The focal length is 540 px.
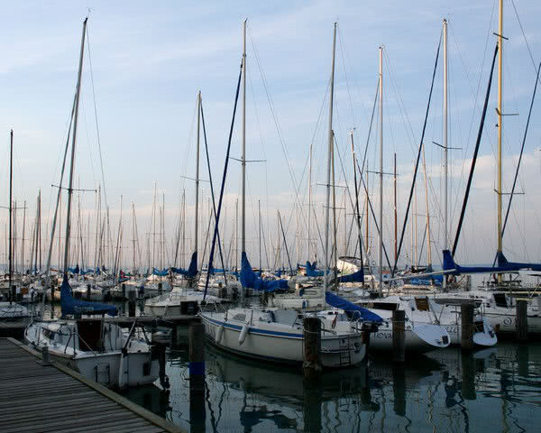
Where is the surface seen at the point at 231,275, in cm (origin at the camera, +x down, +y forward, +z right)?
(765, 6969, -508)

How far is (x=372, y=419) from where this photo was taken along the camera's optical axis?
1440 centimetres

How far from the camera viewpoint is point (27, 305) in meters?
47.1

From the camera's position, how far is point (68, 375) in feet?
44.9

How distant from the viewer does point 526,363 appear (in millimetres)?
21688

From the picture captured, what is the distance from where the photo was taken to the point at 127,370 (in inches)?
638

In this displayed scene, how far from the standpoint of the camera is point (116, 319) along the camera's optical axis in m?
25.9

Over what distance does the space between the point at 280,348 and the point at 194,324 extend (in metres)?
4.04

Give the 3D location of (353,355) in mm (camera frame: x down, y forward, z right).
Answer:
(4999, 19312, 2993)

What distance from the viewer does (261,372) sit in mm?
19781

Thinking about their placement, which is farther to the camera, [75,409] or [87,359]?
[87,359]

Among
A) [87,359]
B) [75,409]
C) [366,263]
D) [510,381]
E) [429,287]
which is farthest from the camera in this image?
[366,263]

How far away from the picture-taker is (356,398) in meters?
16.4

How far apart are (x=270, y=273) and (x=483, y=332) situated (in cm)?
5251

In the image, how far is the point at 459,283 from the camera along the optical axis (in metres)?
37.6

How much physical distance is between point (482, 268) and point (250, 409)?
39.6 ft

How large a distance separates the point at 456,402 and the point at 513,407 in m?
1.53

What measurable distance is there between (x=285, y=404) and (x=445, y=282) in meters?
24.8

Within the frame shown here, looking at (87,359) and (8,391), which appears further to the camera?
(87,359)

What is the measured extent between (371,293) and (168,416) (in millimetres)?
18988

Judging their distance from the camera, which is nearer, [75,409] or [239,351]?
[75,409]

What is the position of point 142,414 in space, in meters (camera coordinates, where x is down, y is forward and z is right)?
(3.70, 10.07, -2.39)

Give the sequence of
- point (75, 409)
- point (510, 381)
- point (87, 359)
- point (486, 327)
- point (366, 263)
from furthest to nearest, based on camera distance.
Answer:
point (366, 263) → point (486, 327) → point (510, 381) → point (87, 359) → point (75, 409)
